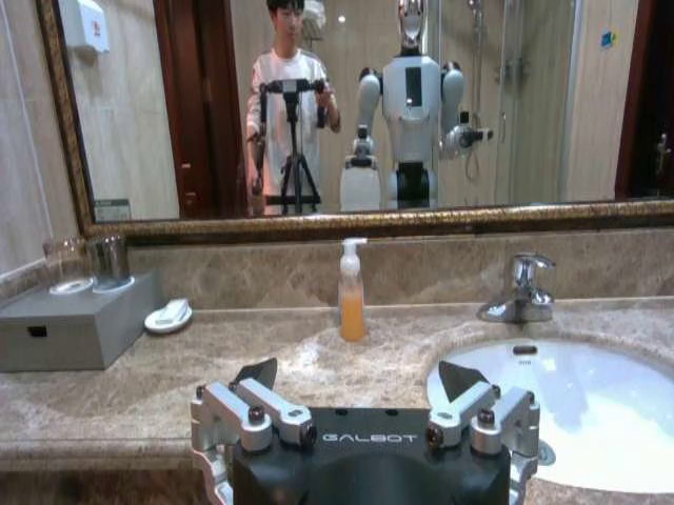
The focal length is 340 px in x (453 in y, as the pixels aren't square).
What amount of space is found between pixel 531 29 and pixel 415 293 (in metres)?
2.678

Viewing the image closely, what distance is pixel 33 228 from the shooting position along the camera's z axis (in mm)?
790

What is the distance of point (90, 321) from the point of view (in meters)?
0.631

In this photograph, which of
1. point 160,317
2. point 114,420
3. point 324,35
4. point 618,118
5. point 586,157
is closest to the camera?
point 114,420

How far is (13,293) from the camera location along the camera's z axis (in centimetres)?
72.5

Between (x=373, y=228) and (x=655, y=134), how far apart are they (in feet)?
5.901

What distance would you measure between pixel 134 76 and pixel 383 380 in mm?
1137

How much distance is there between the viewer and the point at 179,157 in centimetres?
198.5

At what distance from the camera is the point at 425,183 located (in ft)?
4.885

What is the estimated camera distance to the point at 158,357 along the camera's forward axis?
2.226 ft

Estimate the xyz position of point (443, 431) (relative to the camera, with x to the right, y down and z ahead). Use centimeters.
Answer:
(3.4, 4.5, 11.7)

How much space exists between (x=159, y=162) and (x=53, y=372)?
76.4cm

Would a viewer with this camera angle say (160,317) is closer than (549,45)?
Yes

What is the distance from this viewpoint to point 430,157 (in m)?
1.466

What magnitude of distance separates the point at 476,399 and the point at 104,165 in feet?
3.905

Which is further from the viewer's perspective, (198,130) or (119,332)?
(198,130)

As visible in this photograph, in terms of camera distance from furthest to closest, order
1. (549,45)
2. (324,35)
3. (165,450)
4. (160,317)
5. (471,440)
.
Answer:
(324,35), (549,45), (160,317), (165,450), (471,440)

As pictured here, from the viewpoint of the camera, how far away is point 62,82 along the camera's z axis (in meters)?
0.747

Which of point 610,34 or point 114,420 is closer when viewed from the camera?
point 114,420

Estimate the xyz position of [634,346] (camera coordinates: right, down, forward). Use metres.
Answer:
(0.545, 0.127, 0.637)

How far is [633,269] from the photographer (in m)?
0.767

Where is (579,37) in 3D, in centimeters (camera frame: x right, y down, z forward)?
(149.7, -104.3, 215.7)

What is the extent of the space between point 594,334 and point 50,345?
1057 mm
